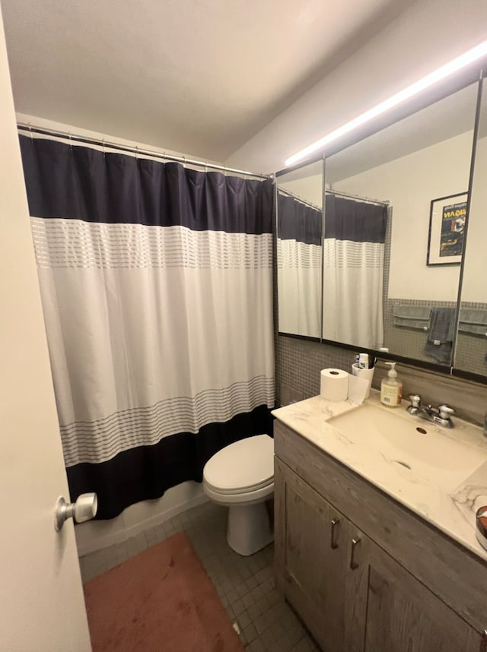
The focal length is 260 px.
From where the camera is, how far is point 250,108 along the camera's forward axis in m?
1.37

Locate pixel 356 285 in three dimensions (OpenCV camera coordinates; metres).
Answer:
(0.60, -0.21, 1.39)

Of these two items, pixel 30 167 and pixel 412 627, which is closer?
pixel 412 627

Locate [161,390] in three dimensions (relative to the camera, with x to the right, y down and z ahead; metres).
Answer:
(-0.49, 0.38, 1.57)

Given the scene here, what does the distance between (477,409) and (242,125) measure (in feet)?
5.89

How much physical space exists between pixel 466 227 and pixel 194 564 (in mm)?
2038

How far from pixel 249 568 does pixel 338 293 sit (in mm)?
1562

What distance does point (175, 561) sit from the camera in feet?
4.79

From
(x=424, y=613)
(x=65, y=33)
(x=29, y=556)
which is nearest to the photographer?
(x=29, y=556)

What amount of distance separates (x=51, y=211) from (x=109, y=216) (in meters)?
0.24

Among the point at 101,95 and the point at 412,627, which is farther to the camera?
the point at 101,95

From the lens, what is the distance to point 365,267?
1.34m

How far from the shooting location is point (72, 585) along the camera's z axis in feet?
2.21

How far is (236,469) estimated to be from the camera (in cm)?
143

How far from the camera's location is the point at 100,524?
1537 millimetres

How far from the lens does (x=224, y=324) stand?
1729mm

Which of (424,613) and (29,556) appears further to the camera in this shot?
(424,613)

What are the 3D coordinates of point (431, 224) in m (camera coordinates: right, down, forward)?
(0.76, -0.41, 1.06)

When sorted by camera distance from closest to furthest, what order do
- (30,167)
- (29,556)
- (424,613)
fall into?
1. (29,556)
2. (424,613)
3. (30,167)

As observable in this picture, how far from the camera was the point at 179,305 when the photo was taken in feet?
5.13

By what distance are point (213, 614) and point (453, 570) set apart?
3.83 ft

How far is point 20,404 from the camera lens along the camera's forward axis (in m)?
0.47

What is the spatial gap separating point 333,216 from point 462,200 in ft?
1.90
